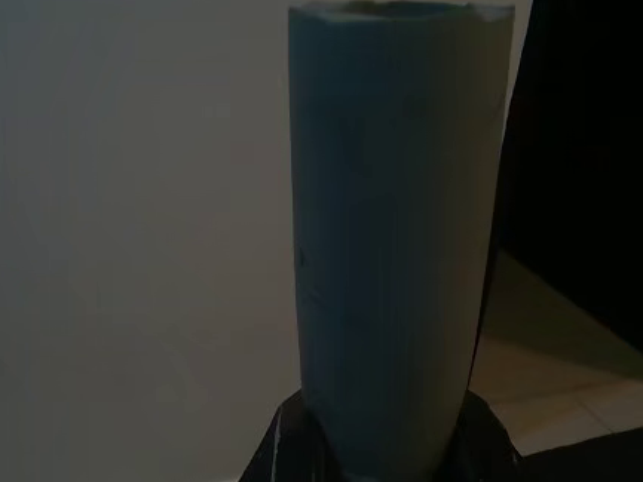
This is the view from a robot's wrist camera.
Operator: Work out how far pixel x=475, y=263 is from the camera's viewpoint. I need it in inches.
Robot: 2.7 inches.
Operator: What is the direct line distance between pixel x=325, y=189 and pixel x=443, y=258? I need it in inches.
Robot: 0.6 inches.
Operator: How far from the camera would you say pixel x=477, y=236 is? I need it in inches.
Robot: 2.7 inches.
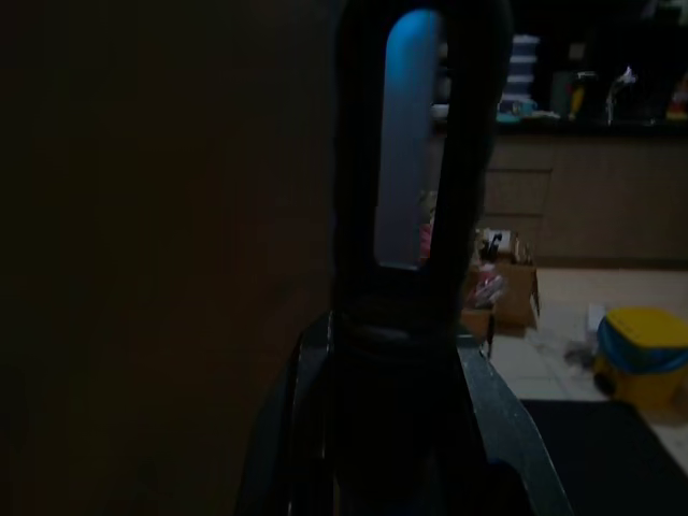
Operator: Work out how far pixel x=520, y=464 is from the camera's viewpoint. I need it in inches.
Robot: 2.5 inches.
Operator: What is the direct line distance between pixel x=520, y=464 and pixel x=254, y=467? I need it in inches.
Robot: 1.6 inches.
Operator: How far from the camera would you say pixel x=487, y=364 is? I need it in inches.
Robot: 3.3 inches.
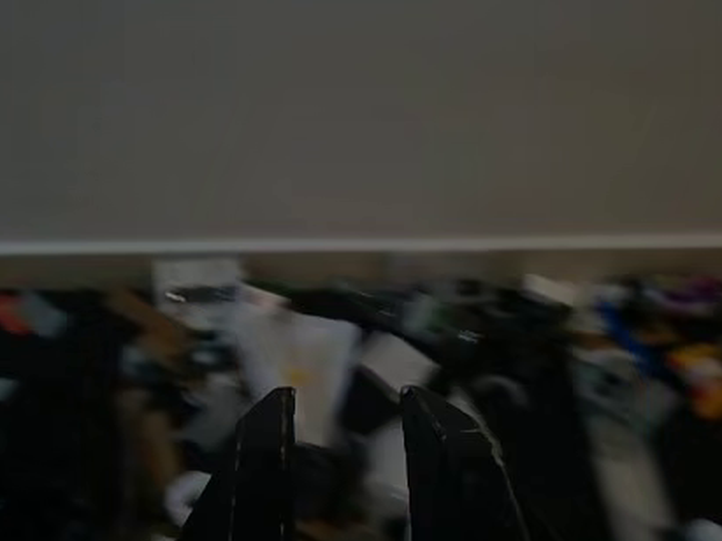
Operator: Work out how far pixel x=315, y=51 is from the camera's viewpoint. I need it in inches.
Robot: 23.7 inches.
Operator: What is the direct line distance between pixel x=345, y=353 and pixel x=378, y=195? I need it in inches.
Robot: 6.9 inches.
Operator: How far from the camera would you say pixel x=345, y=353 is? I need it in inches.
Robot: 30.8 inches.
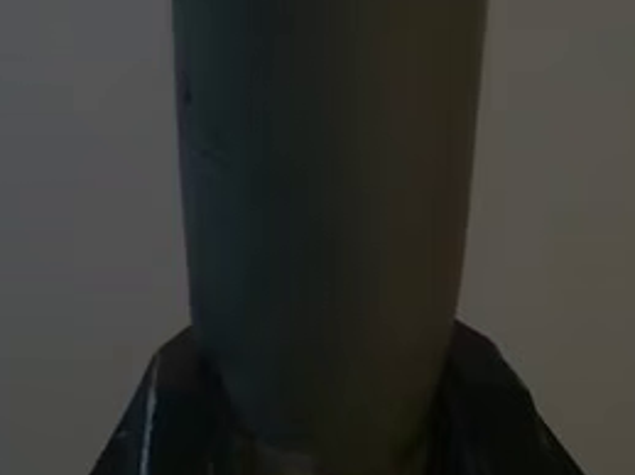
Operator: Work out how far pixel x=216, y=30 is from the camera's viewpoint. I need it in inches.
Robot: 2.6 inches.
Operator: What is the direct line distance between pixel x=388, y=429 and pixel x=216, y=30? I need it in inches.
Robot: 1.5 inches.
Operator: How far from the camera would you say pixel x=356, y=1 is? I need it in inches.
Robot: 2.5 inches.
